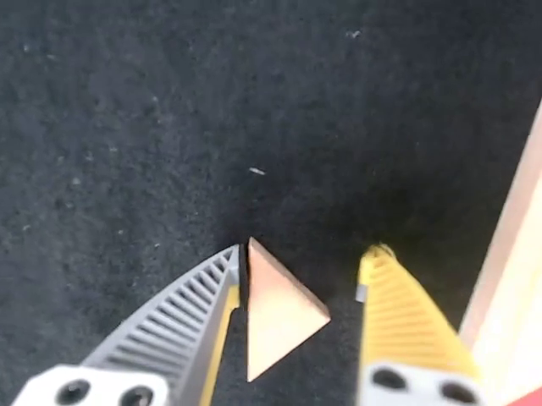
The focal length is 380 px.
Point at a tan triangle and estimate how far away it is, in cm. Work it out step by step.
Location: (276, 317)
Edge pixels: (247, 309), (328, 309)
Apparent span = 328 - 247 = 81 px
Real span ~ 2.4 cm
Distance = focal length * real span / apparent span = 380 * 2.4 / 81 = 11.3 cm
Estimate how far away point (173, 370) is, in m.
0.08
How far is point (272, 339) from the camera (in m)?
0.12
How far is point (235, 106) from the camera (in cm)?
9.7
